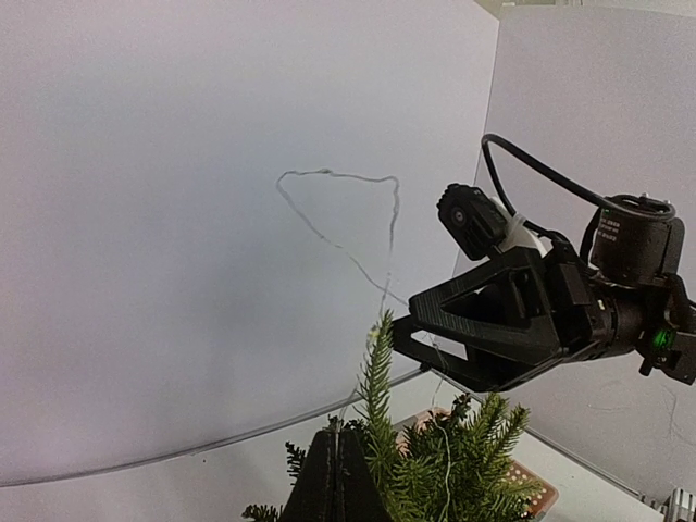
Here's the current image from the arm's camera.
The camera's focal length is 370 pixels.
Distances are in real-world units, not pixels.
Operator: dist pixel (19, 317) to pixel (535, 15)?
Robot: Estimated: 1.104 metres.
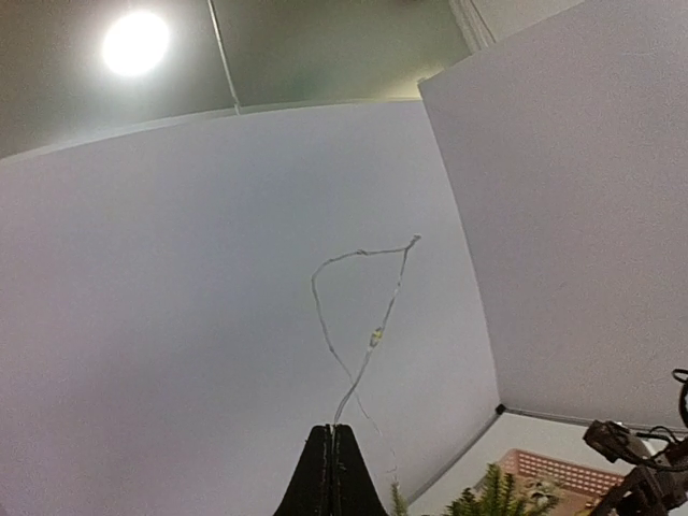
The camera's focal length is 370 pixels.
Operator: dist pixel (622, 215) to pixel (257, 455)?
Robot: Estimated: 0.846 metres.
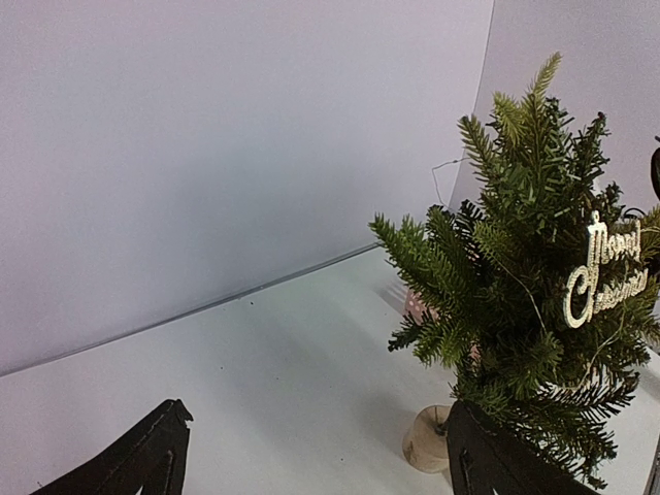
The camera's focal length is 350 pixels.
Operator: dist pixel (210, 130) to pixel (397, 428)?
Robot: Estimated: 0.459 metres.
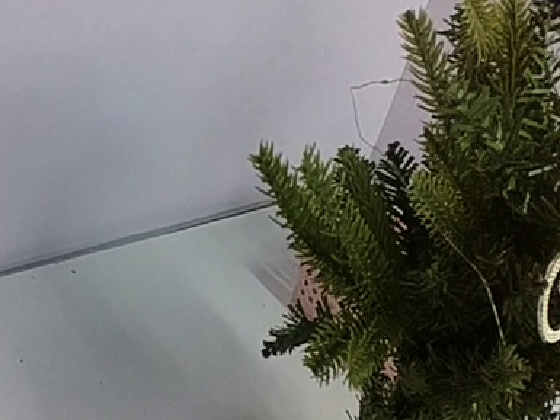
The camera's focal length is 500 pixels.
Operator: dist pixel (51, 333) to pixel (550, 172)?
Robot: Estimated: 0.450 metres.
